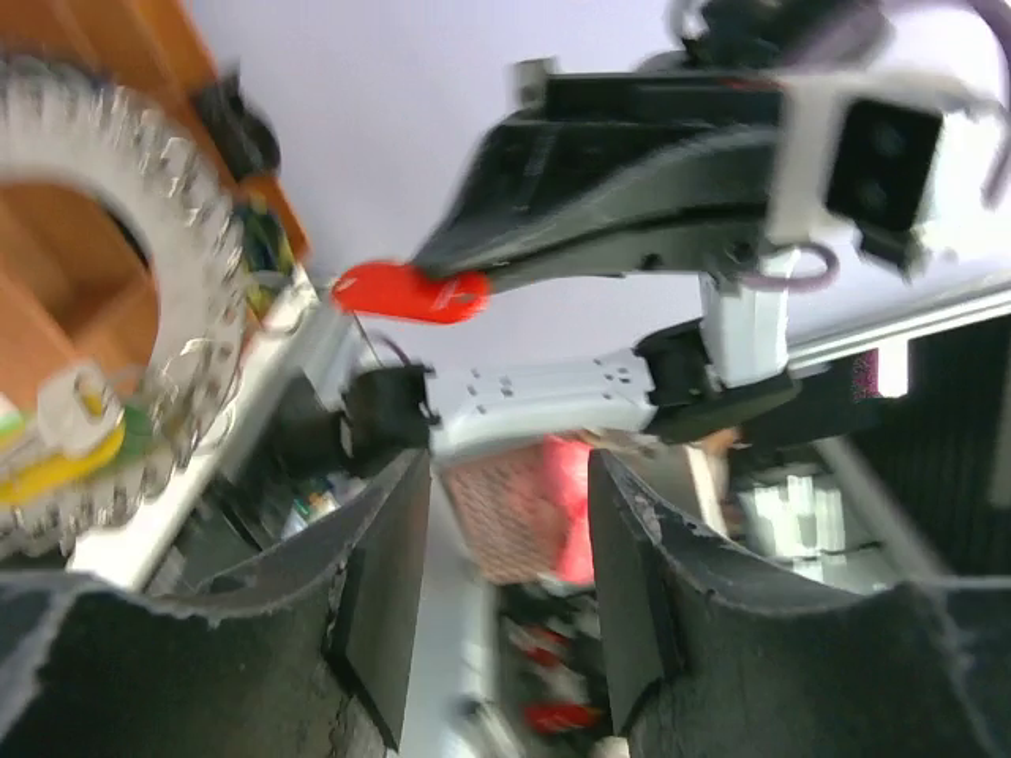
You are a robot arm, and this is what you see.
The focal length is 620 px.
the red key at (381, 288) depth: 18 centimeters
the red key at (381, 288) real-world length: 4 centimeters
